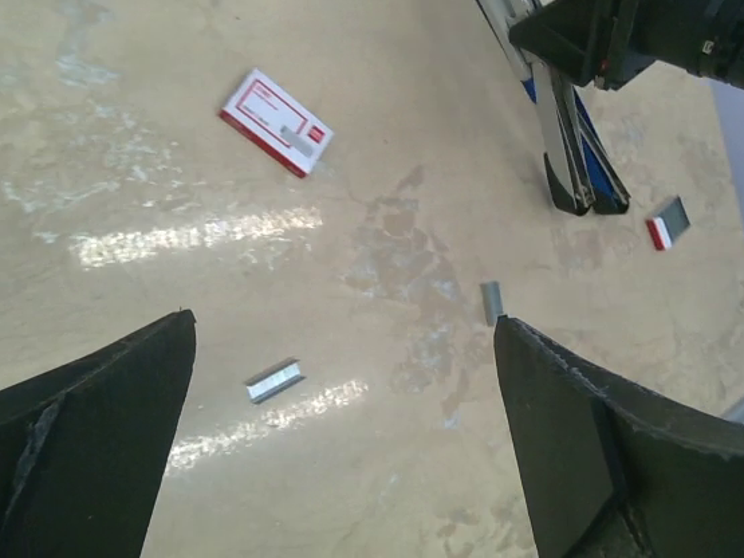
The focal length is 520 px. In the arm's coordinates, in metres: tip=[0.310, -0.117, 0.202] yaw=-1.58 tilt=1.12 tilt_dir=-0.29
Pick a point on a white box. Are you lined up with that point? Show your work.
White box: pixel (262, 112)
Spot straight below the gripper: (195, 336)
Gap right in the image ≈ 0.029 m
Gap up in the image ≈ 0.143 m
Image right, in the arm's axes = (cos(yaw), sin(yaw)) = (cos(-1.58), sin(-1.58)) = (-0.009, -1.000)
Image up, in the arm's axes = (-sin(yaw), cos(yaw)) = (1.000, -0.009)
Move = gap right × image right + gap up × image up = 0.029 × (-0.009, -1.000) + 0.143 × (1.000, -0.009) = (0.143, -0.030) m
New position = tip + move = (0.310, -0.117) + (0.143, -0.030) = (0.453, -0.147) m
Distance to move = √(0.143² + (-0.030)²) = 0.146 m
Lined up (within 0.02 m)? 0.146 ≥ 0.02, so no
